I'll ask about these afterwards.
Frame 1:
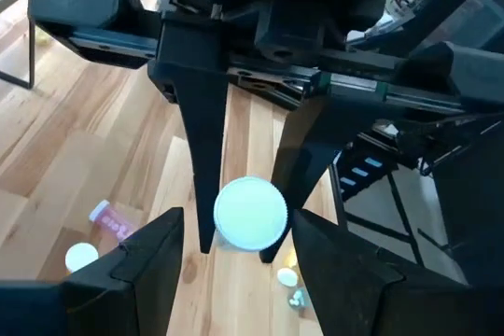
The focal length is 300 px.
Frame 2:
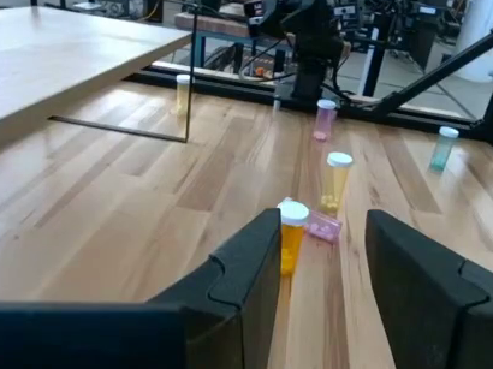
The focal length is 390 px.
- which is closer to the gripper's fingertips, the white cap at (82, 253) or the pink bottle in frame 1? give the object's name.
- the white cap
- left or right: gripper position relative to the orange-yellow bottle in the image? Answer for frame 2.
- right
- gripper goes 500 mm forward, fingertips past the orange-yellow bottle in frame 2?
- yes
